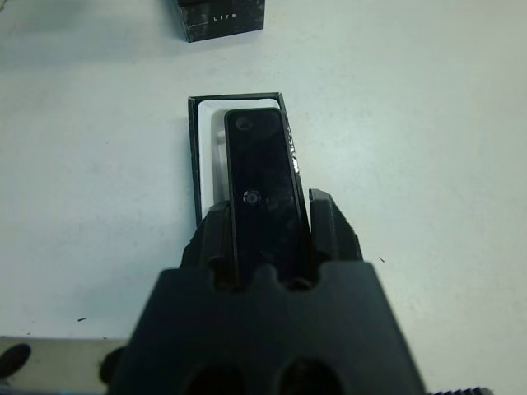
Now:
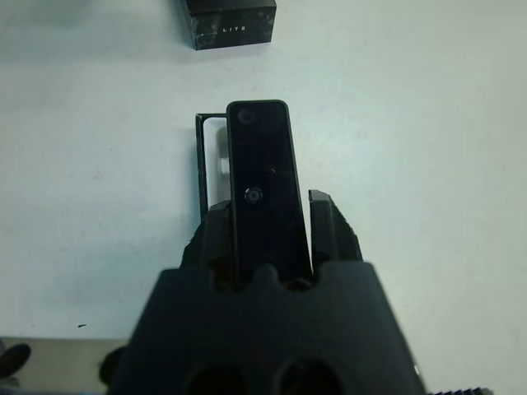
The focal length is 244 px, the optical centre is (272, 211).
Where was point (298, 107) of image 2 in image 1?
[295, 91]
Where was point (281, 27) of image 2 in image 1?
[273, 14]
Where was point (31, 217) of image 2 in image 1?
[31, 214]
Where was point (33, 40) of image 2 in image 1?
[32, 45]
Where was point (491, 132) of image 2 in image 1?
[503, 105]
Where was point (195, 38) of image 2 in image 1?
[186, 29]
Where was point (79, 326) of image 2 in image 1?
[79, 320]
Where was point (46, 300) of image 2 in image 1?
[46, 295]
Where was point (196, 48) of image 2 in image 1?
[188, 41]
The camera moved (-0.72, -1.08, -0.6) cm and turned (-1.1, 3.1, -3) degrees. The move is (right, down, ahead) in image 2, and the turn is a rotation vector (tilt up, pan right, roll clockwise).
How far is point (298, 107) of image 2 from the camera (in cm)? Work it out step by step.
In image 1: (295, 91)
Lens distortion: small
Without the rotation = (295, 91) rotated by (1.1, -3.1, 3) degrees = (288, 87)
Parallax in y = 87 - 107 = -20 px
Pixels from centre = 87 - 211 = -124 px
Depth = (focal length * move down - pixels from centre * move ahead) / parallax = (244 * (-1.08) - (-124) * (-0.6)) / (-20) = (-263.52 - 74.4) / (-20) = -337.92 / (-20) = 16.9 cm
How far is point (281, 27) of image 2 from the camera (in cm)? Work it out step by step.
In image 1: (273, 14)
Lens distortion: small
Without the rotation = (273, 14) rotated by (1.1, -3.1, 3) degrees = (270, 6)
Parallax in y = 6 - 27 = -21 px
Pixels from centre = 6 - 211 = -205 px
Depth = (focal length * move down - pixels from centre * move ahead) / parallax = (244 * (-1.08) - (-205) * (-0.6)) / (-21) = (-263.52 - 123) / (-21) = -386.52 / (-21) = 18.4 cm
